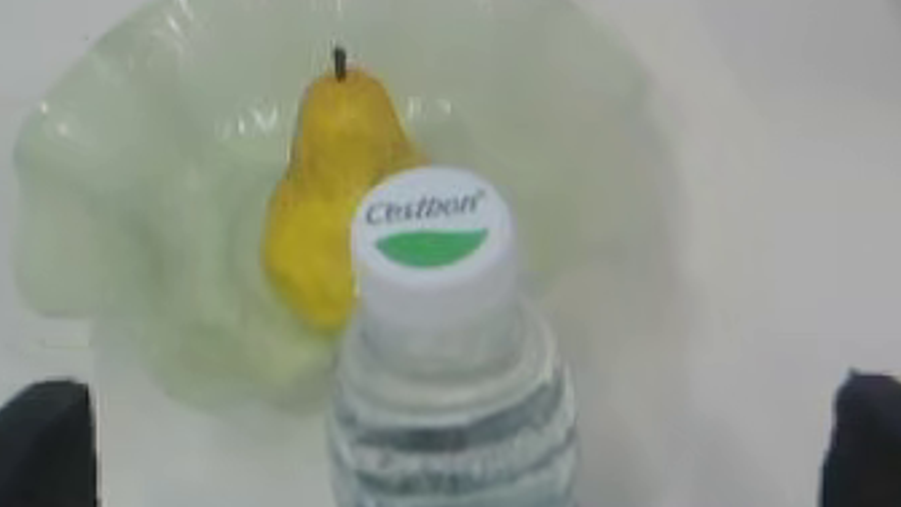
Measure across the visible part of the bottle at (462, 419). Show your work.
Real size: about 5.4 cm
Endpoints: (333, 419), (575, 419)
Apparent size = 575 - 333 = 242 px
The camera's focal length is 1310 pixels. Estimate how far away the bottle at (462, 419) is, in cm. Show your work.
Distance from the camera = focal length * real size / apparent size = 1310 * 5.4 / 242 = 29.2 cm
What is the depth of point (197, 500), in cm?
41.6
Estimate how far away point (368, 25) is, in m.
0.519
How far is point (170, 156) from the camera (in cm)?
49.4
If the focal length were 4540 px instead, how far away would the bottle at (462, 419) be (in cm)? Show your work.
Distance from the camera = focal length * real size / apparent size = 4540 * 5.4 / 242 = 101.3 cm
